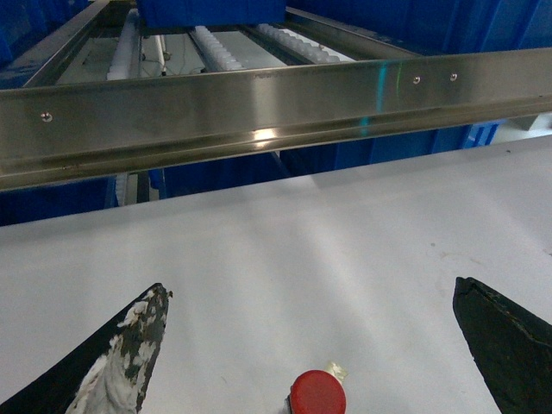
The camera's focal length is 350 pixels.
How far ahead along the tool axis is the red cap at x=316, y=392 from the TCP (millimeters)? about 63 mm
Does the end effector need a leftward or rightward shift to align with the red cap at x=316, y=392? right
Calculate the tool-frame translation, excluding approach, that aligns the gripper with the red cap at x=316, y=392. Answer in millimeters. 15 mm to the right / 152 mm down
